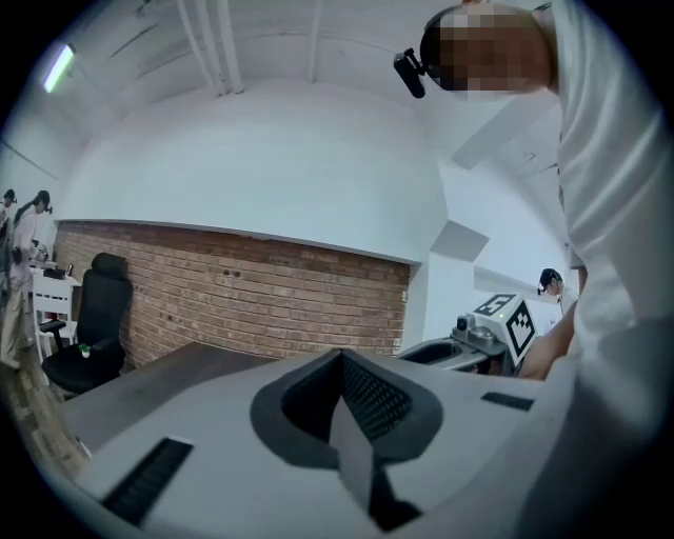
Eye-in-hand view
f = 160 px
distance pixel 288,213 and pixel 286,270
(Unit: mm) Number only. 323
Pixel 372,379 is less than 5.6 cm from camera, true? No
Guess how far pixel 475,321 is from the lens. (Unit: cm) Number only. 18
